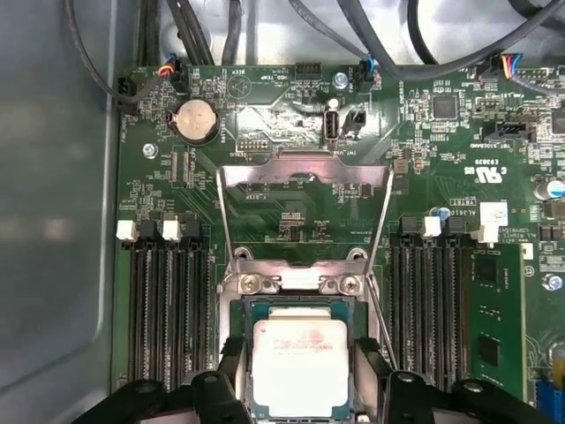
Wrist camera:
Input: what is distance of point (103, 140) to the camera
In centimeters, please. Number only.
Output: 16.5
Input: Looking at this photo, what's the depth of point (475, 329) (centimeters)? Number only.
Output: 15.4
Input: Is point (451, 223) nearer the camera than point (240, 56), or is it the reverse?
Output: point (451, 223)
